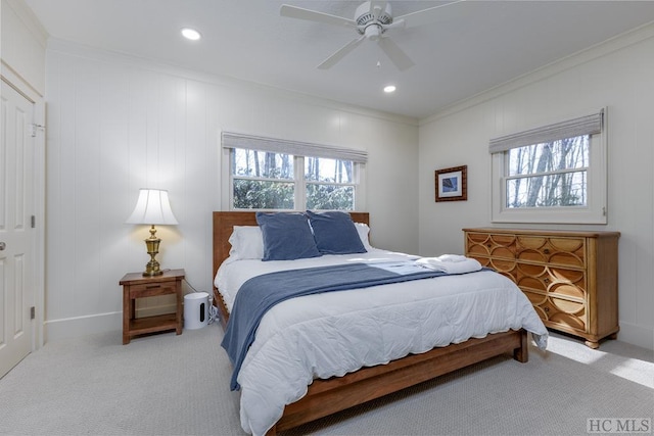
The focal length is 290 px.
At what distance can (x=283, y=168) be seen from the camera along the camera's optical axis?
3732mm

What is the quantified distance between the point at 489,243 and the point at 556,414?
1894 mm

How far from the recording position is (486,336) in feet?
6.48

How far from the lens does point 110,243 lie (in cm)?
281

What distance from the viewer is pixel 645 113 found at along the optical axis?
248 centimetres

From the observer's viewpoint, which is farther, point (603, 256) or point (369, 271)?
point (603, 256)

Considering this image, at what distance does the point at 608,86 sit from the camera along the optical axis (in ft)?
8.81

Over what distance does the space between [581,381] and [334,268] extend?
1792 mm

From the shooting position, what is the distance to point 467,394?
1797mm

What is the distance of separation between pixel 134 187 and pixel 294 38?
2.10 m

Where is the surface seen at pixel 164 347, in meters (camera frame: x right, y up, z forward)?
(-1.37, -1.09, 2.46)

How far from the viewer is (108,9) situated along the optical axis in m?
2.24

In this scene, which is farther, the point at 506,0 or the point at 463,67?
the point at 463,67

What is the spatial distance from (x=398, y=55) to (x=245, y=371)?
2.42m

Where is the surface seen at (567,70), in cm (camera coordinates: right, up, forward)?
(244, 149, 296)

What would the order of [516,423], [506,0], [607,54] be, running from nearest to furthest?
[516,423]
[506,0]
[607,54]

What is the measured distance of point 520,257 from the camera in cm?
294

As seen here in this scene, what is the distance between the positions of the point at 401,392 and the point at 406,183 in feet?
10.9

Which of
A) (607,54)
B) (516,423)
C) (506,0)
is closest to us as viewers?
(516,423)

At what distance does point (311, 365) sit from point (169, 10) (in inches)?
106

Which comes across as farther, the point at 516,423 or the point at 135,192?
the point at 135,192

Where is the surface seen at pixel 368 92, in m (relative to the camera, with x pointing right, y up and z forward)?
(0.52, 1.59, 3.70)

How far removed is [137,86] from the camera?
292cm
